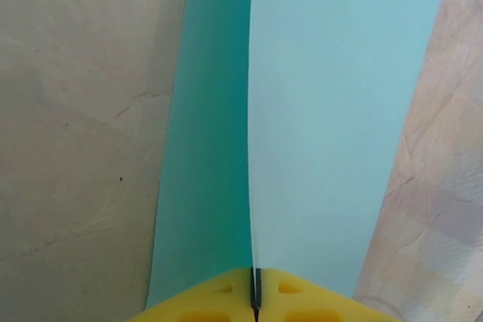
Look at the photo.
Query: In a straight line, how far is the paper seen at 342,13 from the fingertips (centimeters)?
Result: 7.6 centimeters
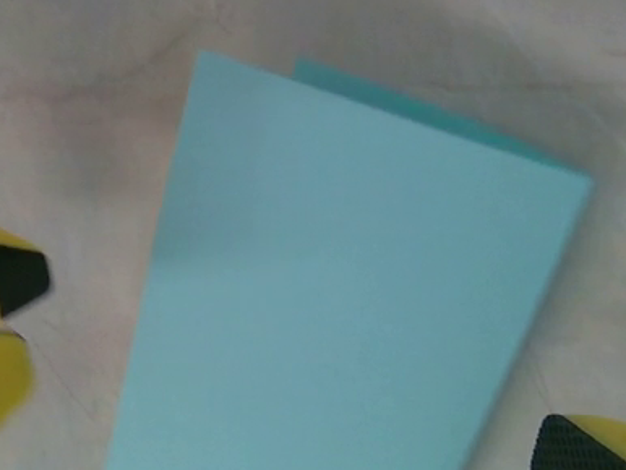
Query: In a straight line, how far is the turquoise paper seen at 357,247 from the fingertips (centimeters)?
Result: 7.4 centimeters
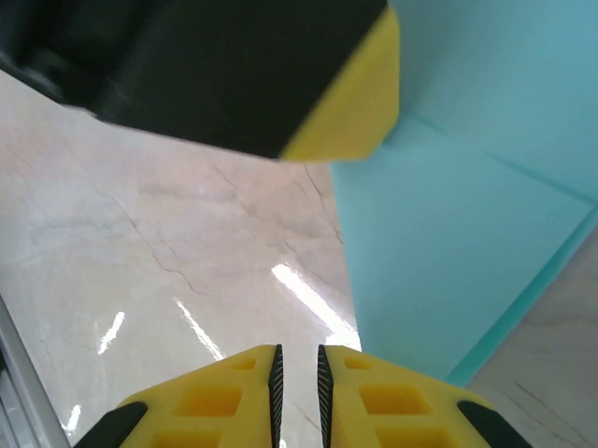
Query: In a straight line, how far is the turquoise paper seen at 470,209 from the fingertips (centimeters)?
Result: 6.1 centimeters
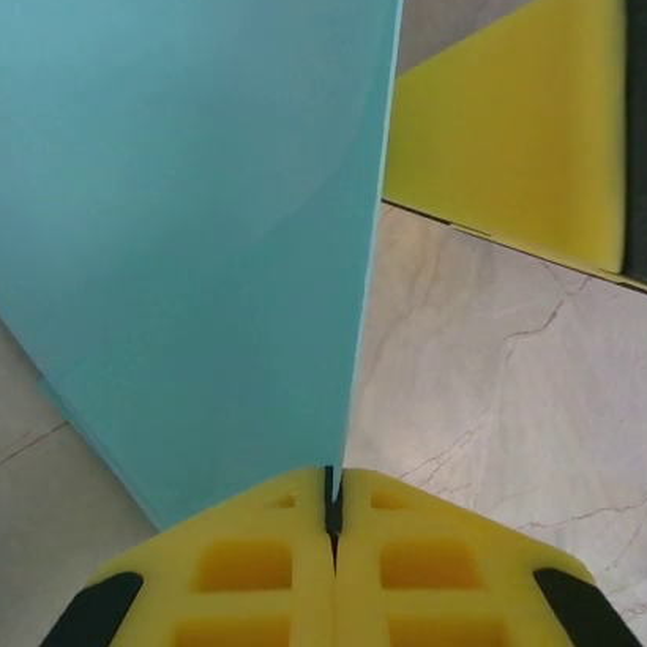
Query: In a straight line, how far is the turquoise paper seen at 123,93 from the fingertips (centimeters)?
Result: 7.3 centimeters
